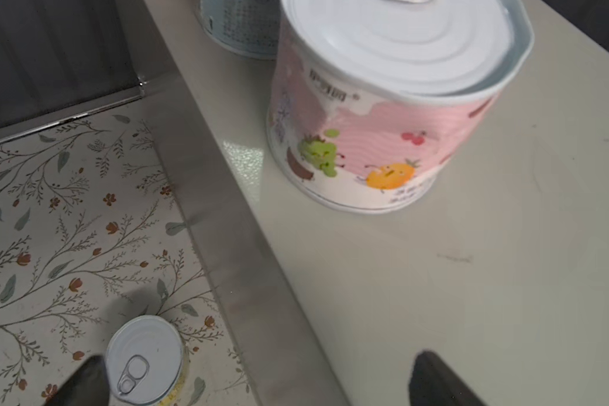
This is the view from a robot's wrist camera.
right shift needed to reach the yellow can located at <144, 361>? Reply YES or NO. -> NO
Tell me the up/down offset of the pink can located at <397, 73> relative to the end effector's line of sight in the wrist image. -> 57 mm up
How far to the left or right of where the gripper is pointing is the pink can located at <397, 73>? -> 39 mm right
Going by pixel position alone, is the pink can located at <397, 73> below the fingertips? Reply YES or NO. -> NO
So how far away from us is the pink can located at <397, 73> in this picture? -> around 107 mm
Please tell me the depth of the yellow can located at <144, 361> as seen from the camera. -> around 377 mm
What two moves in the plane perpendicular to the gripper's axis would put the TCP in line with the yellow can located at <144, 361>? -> 107 mm left; 250 mm down
